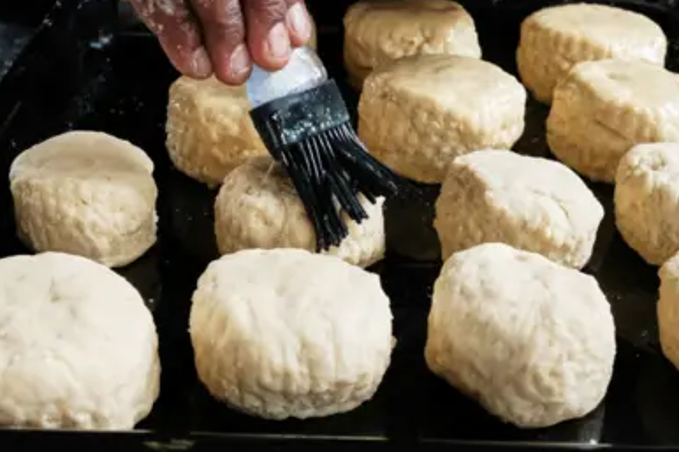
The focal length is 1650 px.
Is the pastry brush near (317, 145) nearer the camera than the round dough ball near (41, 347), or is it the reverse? round dough ball
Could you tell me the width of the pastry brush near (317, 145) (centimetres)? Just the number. 3.1
